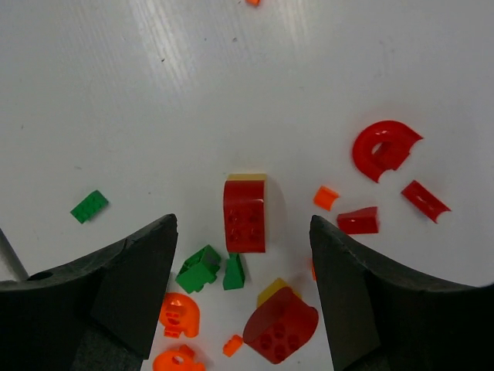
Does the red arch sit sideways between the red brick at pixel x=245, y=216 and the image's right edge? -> yes
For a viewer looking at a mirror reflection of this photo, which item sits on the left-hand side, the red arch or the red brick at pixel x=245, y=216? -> the red arch
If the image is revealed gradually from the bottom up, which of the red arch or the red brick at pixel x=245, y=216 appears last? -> the red arch
